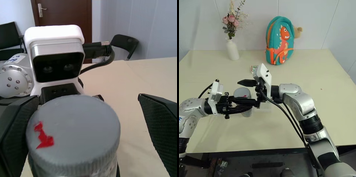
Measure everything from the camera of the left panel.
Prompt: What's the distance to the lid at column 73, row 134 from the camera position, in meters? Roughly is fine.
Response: 0.07 meters

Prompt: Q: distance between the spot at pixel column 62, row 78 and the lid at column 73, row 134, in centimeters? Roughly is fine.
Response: 8 centimeters

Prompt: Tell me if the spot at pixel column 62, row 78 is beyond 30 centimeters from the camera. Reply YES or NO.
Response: NO

